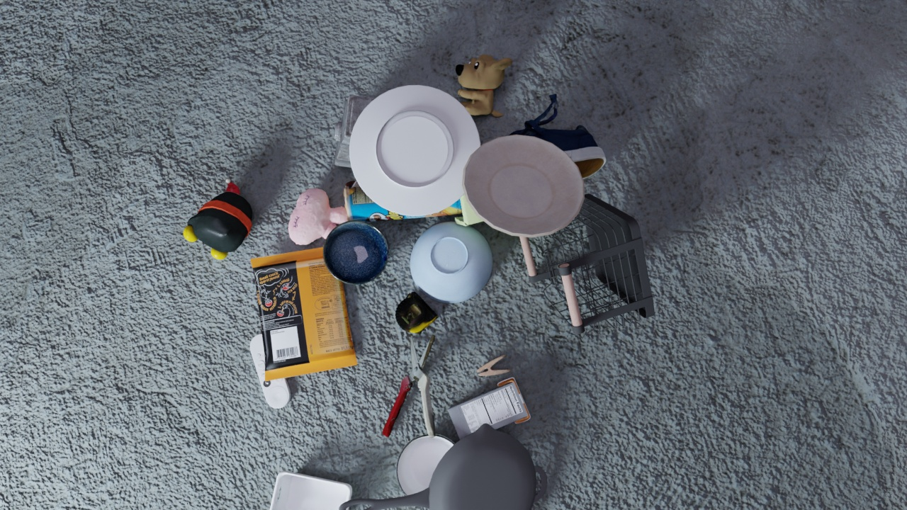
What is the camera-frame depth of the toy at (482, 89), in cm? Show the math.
Opposite edges: (483, 54), (483, 115)
Actual size across the view ≈ 11.1 cm
Apparent size = 115 - 54 = 61 px
Focal length ≈ 650 px
Depth = focal length * actual size / apparent size = 650 * 11.1 / 61 = 118.3 cm
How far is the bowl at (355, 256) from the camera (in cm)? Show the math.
Opposite edges: (323, 252), (388, 252)
Actual size across the view ≈ 11.5 cm
Apparent size = 388 - 323 = 65 px
Depth = focal length * actual size / apparent size = 650 * 11.5 / 65 = 115.0 cm
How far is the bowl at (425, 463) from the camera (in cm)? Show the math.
Opposite edges: (439, 435), (405, 495)
Actual size across the view ≈ 11.5 cm
Apparent size = sqrt((439 - 405)^2 + (495 - 435)^2) = 69 px
Depth = focal length * actual size / apparent size = 650 * 11.5 / 69 = 108.3 cm
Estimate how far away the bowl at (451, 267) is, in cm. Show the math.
Opposite edges: (409, 262), (492, 262)
Actual size across the view ≈ 14.6 cm
Apparent size = 492 - 409 = 83 px
Depth = focal length * actual size / apparent size = 650 * 14.6 / 83 = 114.3 cm
